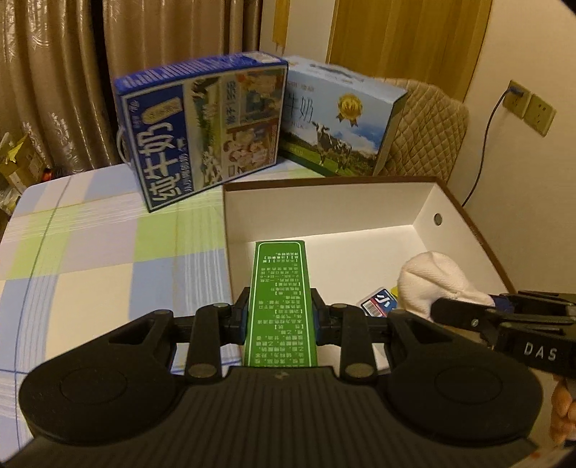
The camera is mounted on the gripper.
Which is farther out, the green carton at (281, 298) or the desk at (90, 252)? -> the desk
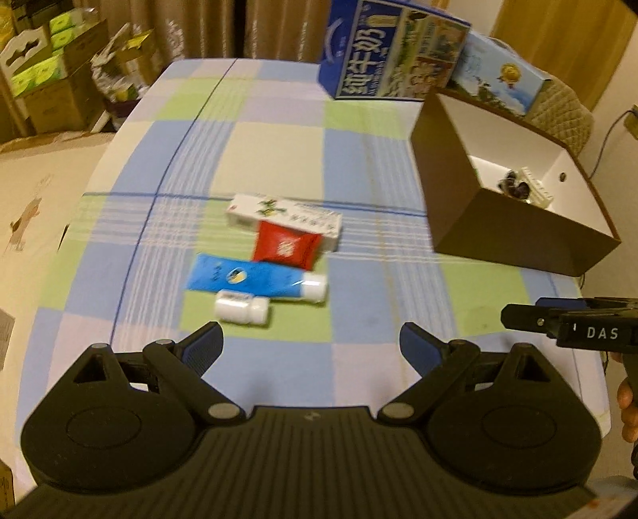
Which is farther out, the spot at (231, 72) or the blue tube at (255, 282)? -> the spot at (231, 72)
